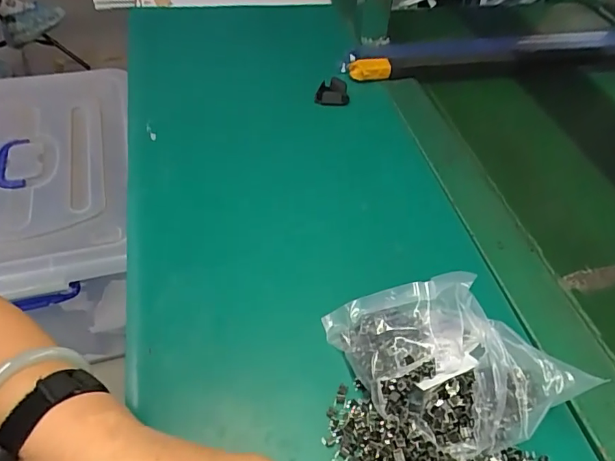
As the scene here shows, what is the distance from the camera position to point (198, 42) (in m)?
0.798

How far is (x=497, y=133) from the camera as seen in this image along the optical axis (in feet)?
2.577

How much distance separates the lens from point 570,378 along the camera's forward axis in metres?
0.294

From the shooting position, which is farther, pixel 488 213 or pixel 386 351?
pixel 488 213

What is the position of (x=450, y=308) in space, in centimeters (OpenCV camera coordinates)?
(9.9, 5.4, 32.4)

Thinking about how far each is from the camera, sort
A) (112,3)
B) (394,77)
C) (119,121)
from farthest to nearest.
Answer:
1. (119,121)
2. (112,3)
3. (394,77)

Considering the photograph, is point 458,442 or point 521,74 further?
point 521,74

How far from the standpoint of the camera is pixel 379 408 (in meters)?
0.310

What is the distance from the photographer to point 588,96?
72.9 cm

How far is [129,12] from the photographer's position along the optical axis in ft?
2.437

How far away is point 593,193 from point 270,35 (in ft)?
2.158

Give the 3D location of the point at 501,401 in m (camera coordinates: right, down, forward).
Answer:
(0.126, 0.111, 0.301)

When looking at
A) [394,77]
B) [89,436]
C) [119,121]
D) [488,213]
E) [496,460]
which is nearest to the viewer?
[89,436]

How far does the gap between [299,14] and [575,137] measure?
0.503 metres

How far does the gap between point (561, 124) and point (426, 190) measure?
0.275 meters

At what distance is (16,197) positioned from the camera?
3.077ft

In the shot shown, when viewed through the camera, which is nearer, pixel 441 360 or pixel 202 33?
pixel 441 360

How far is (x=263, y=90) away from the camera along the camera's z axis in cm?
98.9

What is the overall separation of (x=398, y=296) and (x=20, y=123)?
3.495 ft

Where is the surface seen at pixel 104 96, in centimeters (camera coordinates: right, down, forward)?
(-51.9, -34.3, 122.7)

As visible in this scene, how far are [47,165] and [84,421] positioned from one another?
91.7 cm

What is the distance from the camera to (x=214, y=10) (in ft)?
2.406

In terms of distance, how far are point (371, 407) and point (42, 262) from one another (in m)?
0.697
